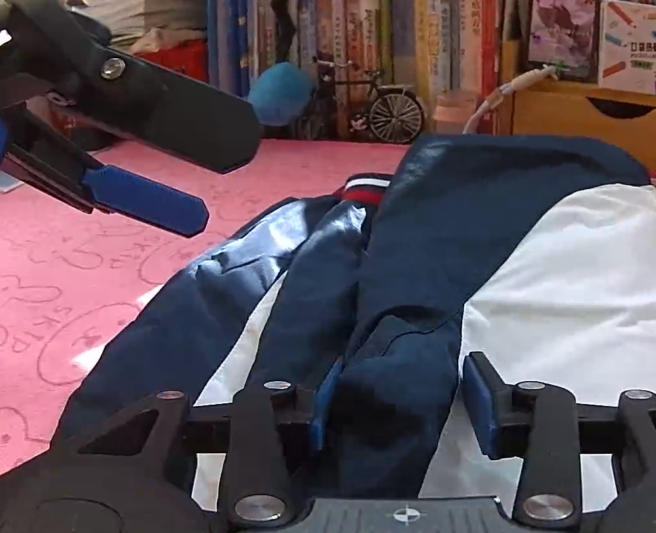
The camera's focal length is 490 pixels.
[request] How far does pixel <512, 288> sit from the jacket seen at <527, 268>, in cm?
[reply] 1.4 cm
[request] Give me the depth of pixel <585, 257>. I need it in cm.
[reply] 19.7 cm
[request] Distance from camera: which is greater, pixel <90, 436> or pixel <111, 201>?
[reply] pixel <111, 201>
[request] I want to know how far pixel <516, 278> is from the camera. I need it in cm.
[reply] 19.4 cm
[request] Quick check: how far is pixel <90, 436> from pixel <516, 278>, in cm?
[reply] 17.1 cm
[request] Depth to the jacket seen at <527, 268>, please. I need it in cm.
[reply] 19.8 cm
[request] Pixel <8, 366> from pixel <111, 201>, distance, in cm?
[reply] 14.5 cm
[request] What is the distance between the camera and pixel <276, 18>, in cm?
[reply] 54.3 cm
